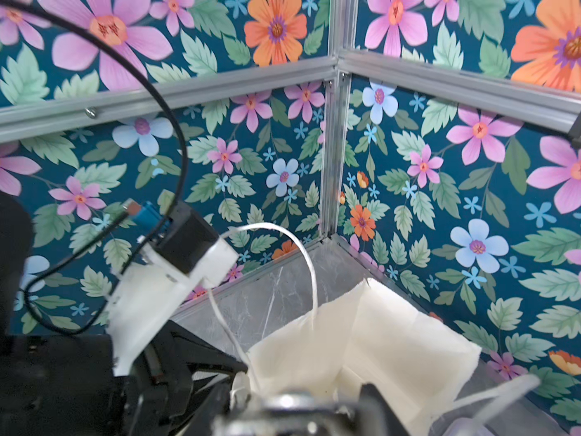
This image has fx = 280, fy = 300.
Q1. need to line the fingers up with the paper bag @ 369,339, which way, left or right?
A1. right

Q2. How far ahead along the tool axis is the paper bag @ 369,339 from the TCP, in centimeters?
A2. about 16.8cm

